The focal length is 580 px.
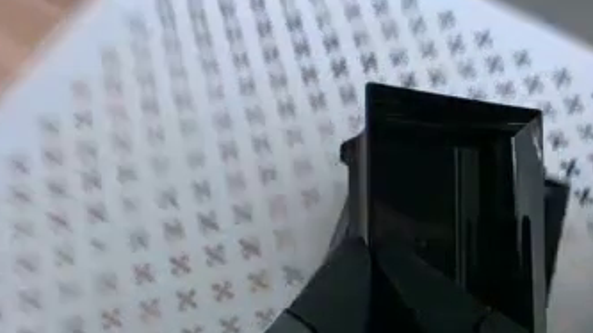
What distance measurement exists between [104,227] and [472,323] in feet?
0.473

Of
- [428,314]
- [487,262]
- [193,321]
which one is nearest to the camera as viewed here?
[428,314]

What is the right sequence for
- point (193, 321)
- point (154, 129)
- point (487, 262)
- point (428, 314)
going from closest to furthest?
point (428, 314)
point (487, 262)
point (193, 321)
point (154, 129)

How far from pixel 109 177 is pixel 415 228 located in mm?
110

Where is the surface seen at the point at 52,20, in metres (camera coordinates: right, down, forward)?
(-0.165, -0.099, 0.402)

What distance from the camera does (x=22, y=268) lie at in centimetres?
18.3

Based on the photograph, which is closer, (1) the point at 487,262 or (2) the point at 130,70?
(1) the point at 487,262

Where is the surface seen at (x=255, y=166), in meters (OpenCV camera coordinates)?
(-0.014, 0.000, 0.196)

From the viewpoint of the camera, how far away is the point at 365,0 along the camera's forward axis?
0.222m

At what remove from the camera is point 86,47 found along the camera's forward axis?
0.212 m

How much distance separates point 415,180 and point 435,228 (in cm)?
1.2

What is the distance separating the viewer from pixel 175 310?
7.03 inches

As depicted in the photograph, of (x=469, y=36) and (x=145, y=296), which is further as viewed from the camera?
(x=469, y=36)

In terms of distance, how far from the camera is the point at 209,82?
208 mm

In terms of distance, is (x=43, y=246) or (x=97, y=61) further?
(x=97, y=61)

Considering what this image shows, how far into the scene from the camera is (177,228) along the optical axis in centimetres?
18.8

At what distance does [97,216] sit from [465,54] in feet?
0.464

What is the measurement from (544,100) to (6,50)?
34.1 cm

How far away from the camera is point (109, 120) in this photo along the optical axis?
202 mm

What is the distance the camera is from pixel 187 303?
0.589ft

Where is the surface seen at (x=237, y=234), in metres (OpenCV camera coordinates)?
(-0.019, 0.022, 0.187)

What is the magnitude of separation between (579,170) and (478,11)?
7.1 cm

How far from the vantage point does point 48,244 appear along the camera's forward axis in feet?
0.610
